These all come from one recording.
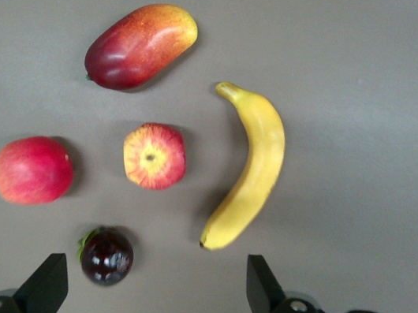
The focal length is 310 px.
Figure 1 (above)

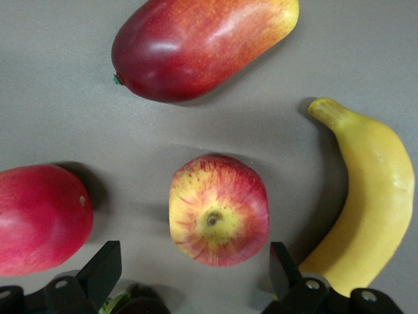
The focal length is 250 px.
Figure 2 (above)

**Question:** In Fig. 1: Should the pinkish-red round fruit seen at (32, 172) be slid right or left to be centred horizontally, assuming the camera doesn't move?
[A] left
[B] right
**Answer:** B

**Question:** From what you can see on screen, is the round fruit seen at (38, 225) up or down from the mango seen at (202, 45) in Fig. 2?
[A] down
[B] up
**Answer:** A

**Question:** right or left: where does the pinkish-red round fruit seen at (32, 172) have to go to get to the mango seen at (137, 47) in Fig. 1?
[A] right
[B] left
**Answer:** A

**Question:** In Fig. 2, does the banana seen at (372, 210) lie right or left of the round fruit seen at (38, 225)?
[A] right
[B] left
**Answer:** A

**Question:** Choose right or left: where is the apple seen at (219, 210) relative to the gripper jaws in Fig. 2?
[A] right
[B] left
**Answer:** A

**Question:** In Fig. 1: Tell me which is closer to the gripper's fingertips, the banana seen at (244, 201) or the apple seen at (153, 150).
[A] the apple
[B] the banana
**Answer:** A

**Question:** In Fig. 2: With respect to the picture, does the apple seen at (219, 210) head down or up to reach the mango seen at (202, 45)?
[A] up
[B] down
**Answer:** A

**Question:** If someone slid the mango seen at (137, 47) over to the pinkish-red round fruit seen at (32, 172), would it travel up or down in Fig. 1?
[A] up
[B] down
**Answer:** B

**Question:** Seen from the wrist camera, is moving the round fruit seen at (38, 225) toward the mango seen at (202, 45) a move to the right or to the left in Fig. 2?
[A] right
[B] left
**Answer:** A

